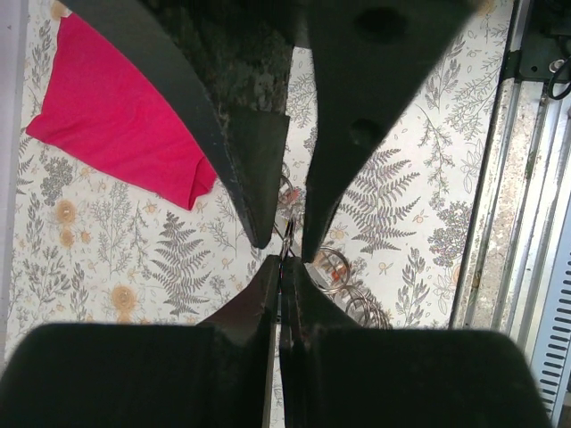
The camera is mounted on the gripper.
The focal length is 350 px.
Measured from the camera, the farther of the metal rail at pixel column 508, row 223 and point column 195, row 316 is point column 195, row 316.
